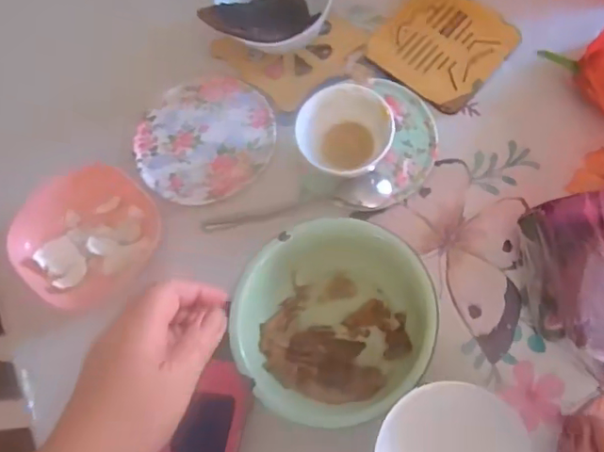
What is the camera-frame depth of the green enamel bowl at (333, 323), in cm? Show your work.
Opposite edges: (228, 323), (439, 323)
Physical size across the view ≈ 20.3 cm
Size in pixels = 439 − 228 = 211 px
Focal length ≈ 560 px
Distance from the camera = focal length × physical size ÷ size in pixels = 560 × 20.3 ÷ 211 = 53.9 cm
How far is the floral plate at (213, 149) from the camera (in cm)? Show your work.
Opposite edges: (132, 141), (276, 141)
Physical size across the view ≈ 16.0 cm
Size in pixels = 276 − 132 = 144 px
Distance from the camera = focal length × physical size ÷ size in pixels = 560 × 16.0 ÷ 144 = 62.2 cm
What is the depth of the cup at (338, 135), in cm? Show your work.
Opposite edges: (294, 129), (395, 129)
Physical size across the view ≈ 10.6 cm
Size in pixels = 395 − 294 = 101 px
Distance from the camera = focal length × physical size ÷ size in pixels = 560 × 10.6 ÷ 101 = 58.8 cm
